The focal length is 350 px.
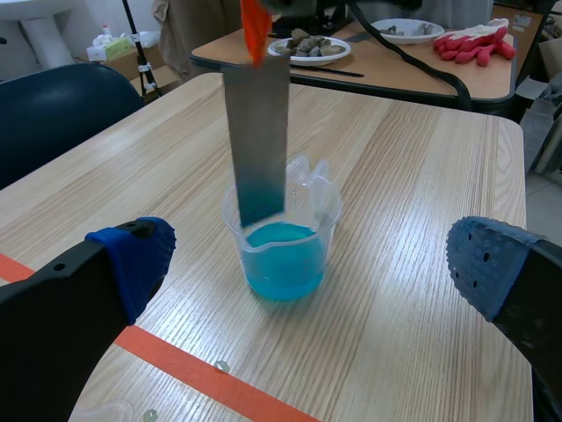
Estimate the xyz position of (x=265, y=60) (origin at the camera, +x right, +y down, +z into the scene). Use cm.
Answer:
(-1.0, -8.7, 19.0)

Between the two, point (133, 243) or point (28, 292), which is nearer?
point (28, 292)

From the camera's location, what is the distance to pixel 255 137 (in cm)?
22.3

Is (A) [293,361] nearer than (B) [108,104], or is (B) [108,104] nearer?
(A) [293,361]

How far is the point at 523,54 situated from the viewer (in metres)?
1.03

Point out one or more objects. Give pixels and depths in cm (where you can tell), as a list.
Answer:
- strip (256, 140): 22.5 cm
- beaker (281, 243)

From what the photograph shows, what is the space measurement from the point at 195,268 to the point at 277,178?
13.8cm

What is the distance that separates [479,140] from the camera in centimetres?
49.2

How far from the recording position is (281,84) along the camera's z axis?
201mm

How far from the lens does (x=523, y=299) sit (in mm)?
81

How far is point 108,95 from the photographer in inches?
24.44

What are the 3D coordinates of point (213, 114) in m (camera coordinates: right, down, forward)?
(-0.119, -0.176, 0.588)

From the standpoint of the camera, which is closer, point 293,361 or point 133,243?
point 133,243

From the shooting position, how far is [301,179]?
30.9cm

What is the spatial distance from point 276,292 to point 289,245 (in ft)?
0.20

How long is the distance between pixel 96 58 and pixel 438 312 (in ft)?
7.60

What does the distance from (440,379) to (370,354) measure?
0.05 meters

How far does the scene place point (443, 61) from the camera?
0.72 m
